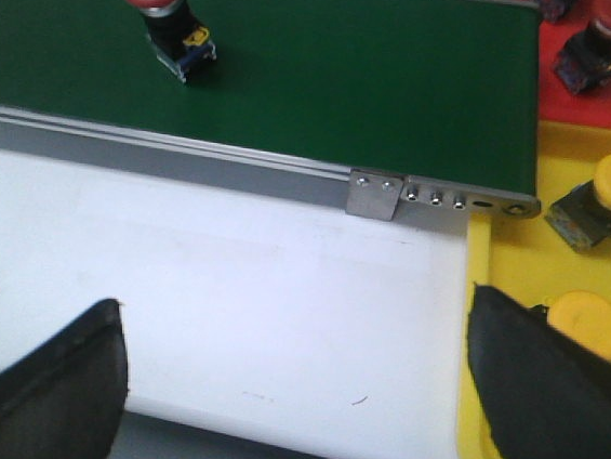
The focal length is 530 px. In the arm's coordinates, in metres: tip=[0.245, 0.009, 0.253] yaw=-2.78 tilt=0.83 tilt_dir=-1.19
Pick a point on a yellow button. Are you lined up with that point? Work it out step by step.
Yellow button: pixel (580, 314)
Going straight down, the gripper lands at: (314, 417)
Gap right in the image ≈ 0.140 m
Gap up in the image ≈ 0.042 m
Image right, in the arm's axes = (cos(yaw), sin(yaw)) = (cos(-2.78), sin(-2.78)) = (-0.935, -0.354)
Image up, in the arm's axes = (-sin(yaw), cos(yaw)) = (0.354, -0.935)
Move = gap right × image right + gap up × image up = 0.140 × (-0.935, -0.354) + 0.042 × (0.354, -0.935) = (-0.116, -0.089) m
Target = tip + move = (0.245, 0.009) + (-0.116, -0.089) = (0.129, -0.080) m
Distance to move = √((-0.116)² + (-0.089)²) = 0.146 m
Lined up (within 0.02 m)? 0.146 ≥ 0.02, so no
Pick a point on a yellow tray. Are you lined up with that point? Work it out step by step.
Yellow tray: pixel (519, 257)
Going straight down, the gripper lands at: (314, 417)
Gap right in the image ≈ 0.144 m
Gap up in the image ≈ 0.099 m
Image right, in the arm's axes = (cos(yaw), sin(yaw)) = (cos(-2.78), sin(-2.78)) = (-0.935, -0.354)
Image up, in the arm's axes = (-sin(yaw), cos(yaw)) = (0.354, -0.935)
Move = gap right × image right + gap up × image up = 0.144 × (-0.935, -0.354) + 0.099 × (0.354, -0.935) = (-0.100, -0.144) m
Target = tip + move = (0.245, 0.009) + (-0.100, -0.144) = (0.145, -0.135) m
Distance to move = √((-0.100)² + (-0.144)²) = 0.175 m
Lined up (within 0.02 m)? 0.175 ≥ 0.02, so no
